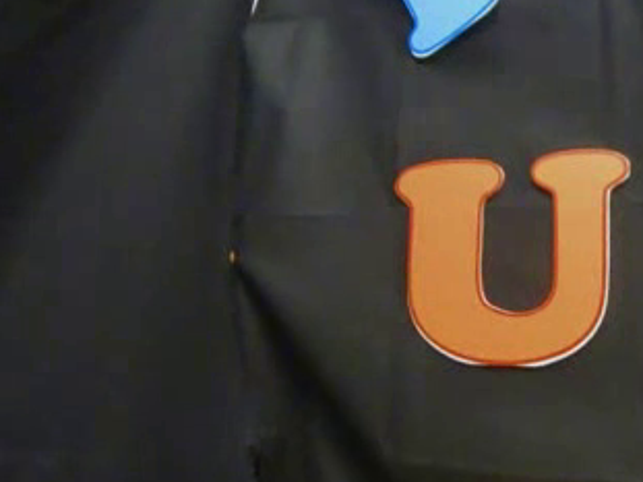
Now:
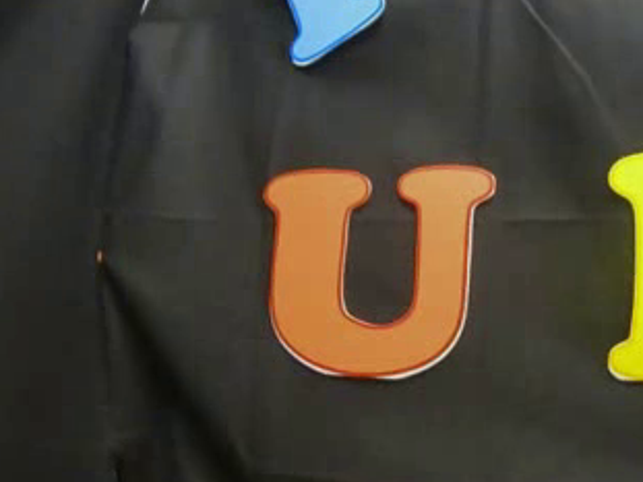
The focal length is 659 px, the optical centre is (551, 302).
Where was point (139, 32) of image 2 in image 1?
[252, 33]
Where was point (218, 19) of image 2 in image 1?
[330, 16]
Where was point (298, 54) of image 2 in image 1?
[417, 46]
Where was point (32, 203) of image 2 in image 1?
[156, 208]
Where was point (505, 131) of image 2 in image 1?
[636, 113]
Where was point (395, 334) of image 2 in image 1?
[537, 321]
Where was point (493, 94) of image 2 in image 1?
[619, 76]
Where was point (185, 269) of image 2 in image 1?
[319, 265]
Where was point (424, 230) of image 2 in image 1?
[561, 216]
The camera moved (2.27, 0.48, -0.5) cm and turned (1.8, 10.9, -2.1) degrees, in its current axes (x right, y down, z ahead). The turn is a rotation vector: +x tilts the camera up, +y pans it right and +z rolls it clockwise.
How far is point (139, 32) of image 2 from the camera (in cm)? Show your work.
Match in image 1: (252, 33)
Lens distortion: too large to triangulate
Depth by eye ~ 77.4 cm
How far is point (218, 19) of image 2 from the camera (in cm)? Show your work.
Match in image 1: (330, 16)
Lens distortion: too large to triangulate
Depth by eye ~ 79.7 cm
